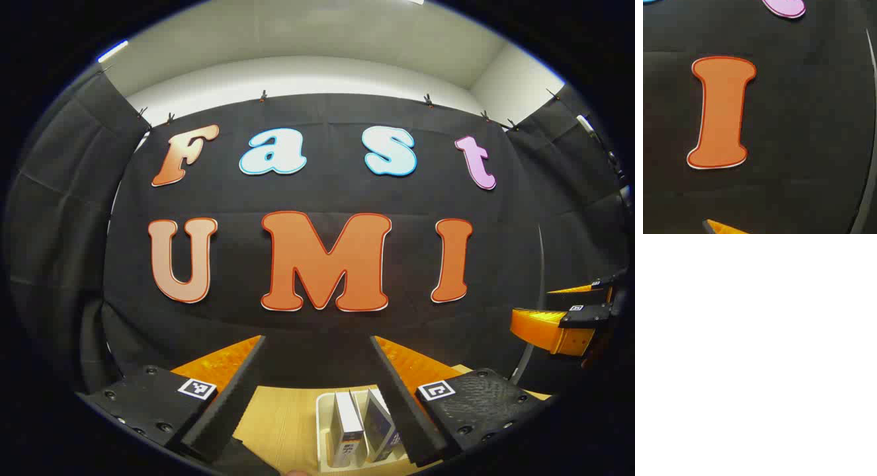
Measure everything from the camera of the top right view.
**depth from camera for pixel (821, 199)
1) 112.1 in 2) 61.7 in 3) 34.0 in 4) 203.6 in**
3)

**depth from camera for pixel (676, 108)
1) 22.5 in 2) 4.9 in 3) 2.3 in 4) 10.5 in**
1)

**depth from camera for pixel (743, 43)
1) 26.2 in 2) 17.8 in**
1)

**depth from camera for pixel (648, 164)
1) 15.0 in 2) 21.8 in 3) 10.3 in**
2)

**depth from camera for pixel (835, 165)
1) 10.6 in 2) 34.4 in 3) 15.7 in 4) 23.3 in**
2)

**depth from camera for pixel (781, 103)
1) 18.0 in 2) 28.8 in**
2)

